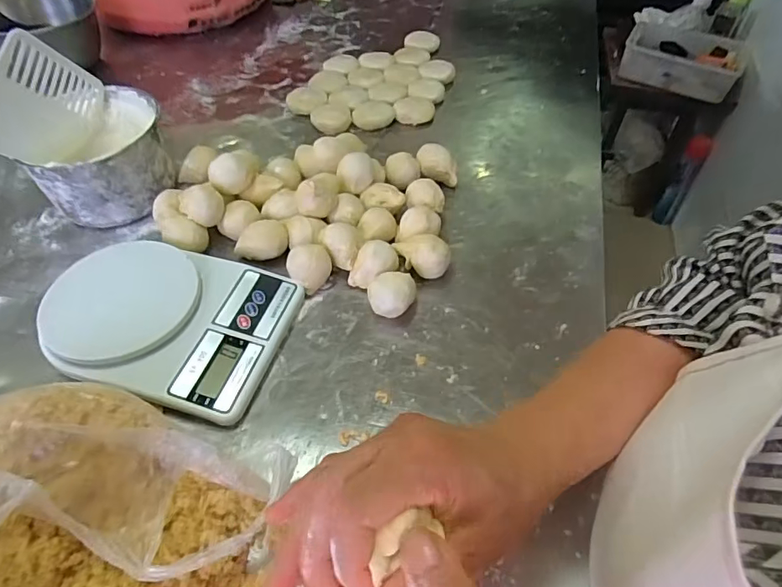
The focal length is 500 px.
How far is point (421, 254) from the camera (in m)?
0.48
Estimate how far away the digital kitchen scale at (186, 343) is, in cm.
45.2
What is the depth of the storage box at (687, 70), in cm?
136.3
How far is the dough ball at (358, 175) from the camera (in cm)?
54.6
